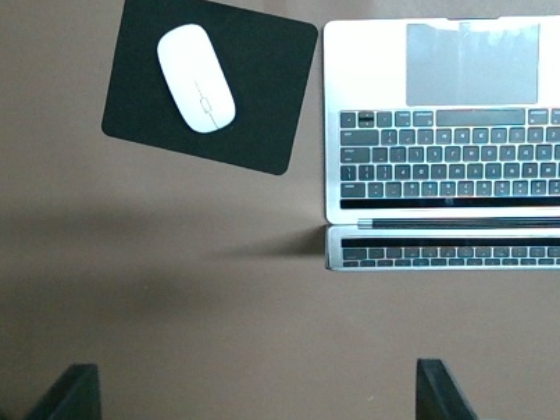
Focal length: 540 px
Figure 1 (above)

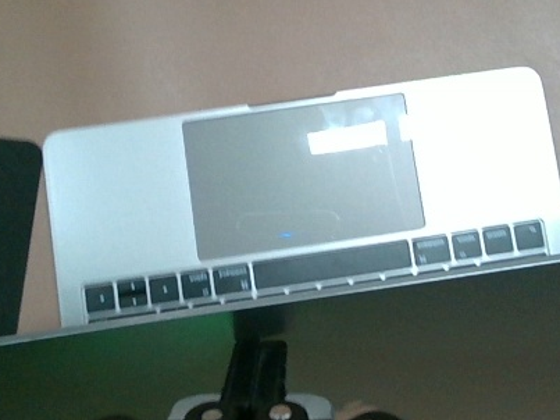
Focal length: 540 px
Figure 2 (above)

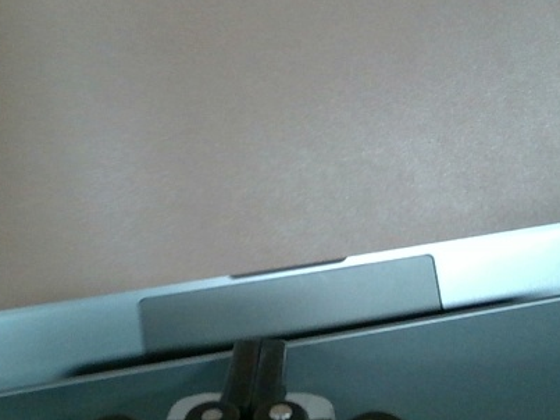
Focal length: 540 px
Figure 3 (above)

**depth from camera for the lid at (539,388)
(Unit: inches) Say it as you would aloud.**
six inches

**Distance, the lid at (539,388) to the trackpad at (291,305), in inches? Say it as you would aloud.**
five inches

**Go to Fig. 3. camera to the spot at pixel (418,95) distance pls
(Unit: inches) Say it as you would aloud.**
ten inches

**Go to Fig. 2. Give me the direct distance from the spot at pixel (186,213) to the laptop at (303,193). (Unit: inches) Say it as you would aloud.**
three inches

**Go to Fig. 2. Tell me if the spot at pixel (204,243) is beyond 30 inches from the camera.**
nope

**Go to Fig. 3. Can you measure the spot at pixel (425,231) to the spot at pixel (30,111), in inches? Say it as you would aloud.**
eight inches

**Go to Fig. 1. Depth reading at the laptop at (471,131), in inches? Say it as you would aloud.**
twenty-two inches

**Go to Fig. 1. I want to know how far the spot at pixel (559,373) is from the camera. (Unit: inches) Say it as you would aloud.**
twenty-three inches

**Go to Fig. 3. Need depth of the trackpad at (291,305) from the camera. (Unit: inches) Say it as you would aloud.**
ten inches

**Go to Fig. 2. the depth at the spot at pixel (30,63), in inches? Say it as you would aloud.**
thirteen inches

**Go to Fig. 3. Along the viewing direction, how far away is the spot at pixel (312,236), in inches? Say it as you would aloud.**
ten inches

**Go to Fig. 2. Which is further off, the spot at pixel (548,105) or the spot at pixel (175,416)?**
the spot at pixel (548,105)

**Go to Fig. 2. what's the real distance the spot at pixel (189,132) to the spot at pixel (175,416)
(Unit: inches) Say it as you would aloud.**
nine inches

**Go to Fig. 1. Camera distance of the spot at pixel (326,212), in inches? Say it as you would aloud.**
twenty-three inches

